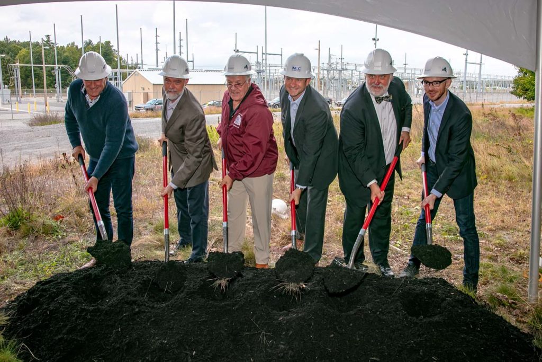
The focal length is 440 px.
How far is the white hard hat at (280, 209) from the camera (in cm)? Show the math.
Opposite edges: (280, 198), (280, 217)
True span ~ 24.0 cm
Span in pixels = 217 - 198 = 19 px
Depth = focal length * true span / span in pixels = 440 * 24.0 / 19 = 555.8 cm
